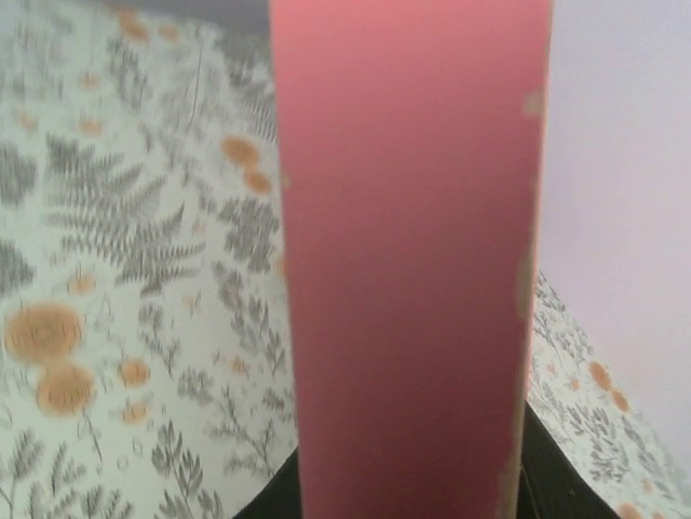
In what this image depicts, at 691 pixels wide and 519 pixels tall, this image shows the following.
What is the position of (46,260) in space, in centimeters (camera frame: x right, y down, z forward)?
(-20.3, 0.1, 33.6)

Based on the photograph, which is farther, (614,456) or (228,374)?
(614,456)

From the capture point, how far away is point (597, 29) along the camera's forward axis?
0.532m

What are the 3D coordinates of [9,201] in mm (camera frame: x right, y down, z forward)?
(-233, -40, 346)

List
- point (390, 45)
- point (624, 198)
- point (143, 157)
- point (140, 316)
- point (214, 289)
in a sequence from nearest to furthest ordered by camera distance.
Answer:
1. point (390, 45)
2. point (140, 316)
3. point (214, 289)
4. point (143, 157)
5. point (624, 198)

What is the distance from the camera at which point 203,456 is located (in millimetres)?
310

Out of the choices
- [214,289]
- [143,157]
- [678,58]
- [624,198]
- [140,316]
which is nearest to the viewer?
[140,316]

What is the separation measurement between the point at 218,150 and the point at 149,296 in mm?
180

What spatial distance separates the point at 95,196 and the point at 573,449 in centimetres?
52.1

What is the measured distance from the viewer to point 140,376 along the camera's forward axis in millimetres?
321

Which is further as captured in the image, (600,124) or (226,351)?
(600,124)

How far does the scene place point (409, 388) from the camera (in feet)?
0.182

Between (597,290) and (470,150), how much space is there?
2.106 feet

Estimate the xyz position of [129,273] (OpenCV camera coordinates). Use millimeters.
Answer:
(-159, 10, 358)

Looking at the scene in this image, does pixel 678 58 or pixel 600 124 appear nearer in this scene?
pixel 678 58

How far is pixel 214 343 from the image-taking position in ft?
1.174

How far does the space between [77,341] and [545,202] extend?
1.867 feet

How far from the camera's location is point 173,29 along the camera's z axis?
1.789 feet

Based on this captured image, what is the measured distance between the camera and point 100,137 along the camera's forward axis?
1.357ft

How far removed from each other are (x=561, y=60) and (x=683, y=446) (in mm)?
522

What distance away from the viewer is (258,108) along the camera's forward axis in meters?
0.541

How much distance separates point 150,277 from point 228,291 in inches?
2.30

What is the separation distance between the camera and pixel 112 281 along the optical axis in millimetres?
349
